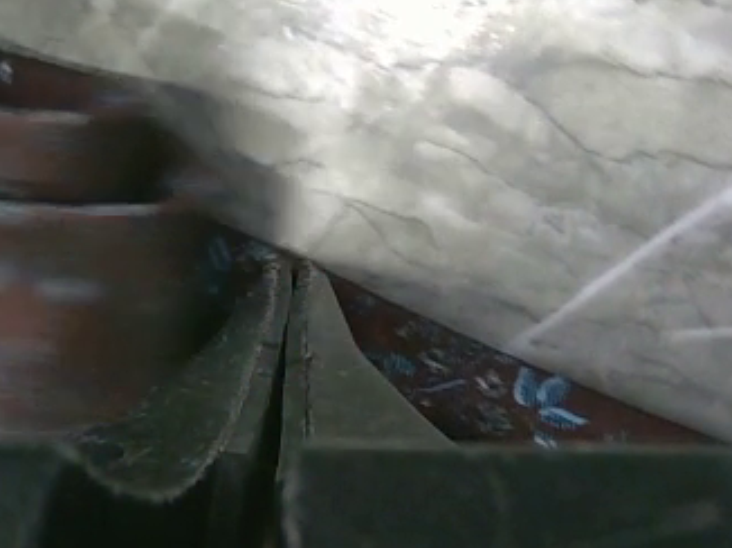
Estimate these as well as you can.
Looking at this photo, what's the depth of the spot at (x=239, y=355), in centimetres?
11
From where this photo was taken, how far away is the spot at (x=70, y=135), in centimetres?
13
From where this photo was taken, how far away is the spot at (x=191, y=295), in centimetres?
15
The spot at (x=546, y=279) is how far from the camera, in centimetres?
14
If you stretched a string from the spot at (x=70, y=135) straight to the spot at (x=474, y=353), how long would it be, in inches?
3
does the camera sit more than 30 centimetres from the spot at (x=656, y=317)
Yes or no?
no
